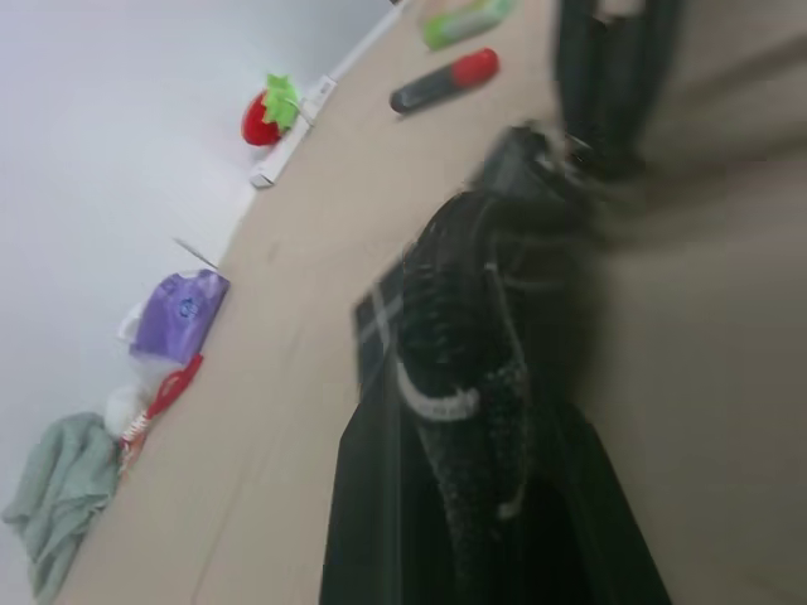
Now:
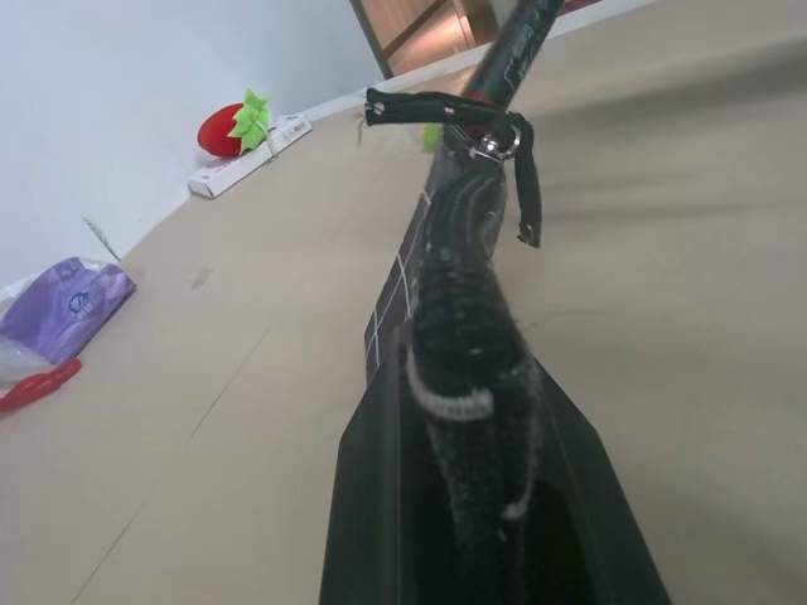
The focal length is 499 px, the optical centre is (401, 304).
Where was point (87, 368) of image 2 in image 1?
[208, 359]
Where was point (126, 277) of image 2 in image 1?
[218, 276]
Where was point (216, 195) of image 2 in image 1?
[274, 182]
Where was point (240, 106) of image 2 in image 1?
[265, 92]
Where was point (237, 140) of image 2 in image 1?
[273, 124]
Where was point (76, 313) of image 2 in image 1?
[186, 317]
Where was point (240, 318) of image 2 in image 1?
[307, 271]
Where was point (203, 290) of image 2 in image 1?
[277, 262]
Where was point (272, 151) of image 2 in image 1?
[309, 121]
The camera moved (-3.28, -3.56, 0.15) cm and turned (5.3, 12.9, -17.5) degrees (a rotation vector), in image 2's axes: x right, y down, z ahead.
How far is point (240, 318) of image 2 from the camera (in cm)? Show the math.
Match in image 1: (307, 271)
Lens distortion: small
Without the rotation = (307, 271) rotated by (-5.3, -12.9, 17.5) degrees = (194, 270)
Shift in y = 270 − 318 = -48 px
Pixels from centre = 270 − 304 = -34 px
Depth = (focal length × move down − pixels from centre × move ahead) / shift = (499 × (-3.56) − (-34) × 0.15) / (-48) = (-1776.44 − (-5.1)) / (-48) = -1771.34 / (-48) = 36.9 cm
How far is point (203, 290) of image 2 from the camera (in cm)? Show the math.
Match in image 1: (277, 262)
Lens distortion: small
Without the rotation = (277, 262) rotated by (-5.3, -12.9, 17.5) degrees = (165, 250)
Shift in y = 250 − 290 = -40 px
Pixels from centre = 250 − 304 = -54 px
Depth = (focal length × move down − pixels from centre × move ahead) / shift = (499 × (-3.56) − (-54) × 0.15) / (-40) = (-1776.44 − (-8.1)) / (-40) = -1768.34 / (-40) = 44.2 cm
